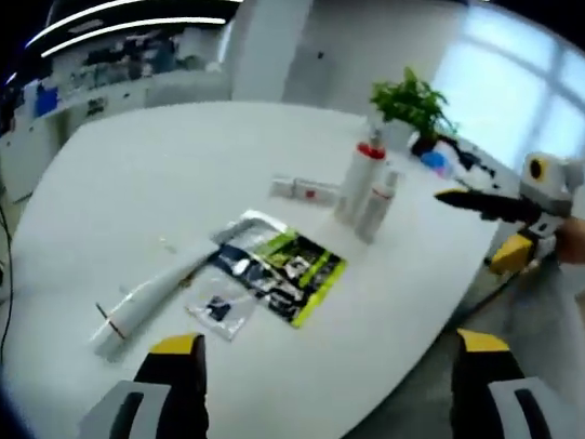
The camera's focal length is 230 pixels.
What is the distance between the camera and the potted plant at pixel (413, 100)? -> ~81.4 centimeters.
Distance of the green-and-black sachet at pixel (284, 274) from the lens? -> ~25.7 centimeters.
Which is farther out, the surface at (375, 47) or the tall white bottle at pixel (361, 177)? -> The surface at (375, 47).
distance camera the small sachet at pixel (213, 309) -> ~20.6 centimeters.
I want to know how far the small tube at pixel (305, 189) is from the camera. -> ~38.4 centimeters.
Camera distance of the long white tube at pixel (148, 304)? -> ~18.0 centimeters.
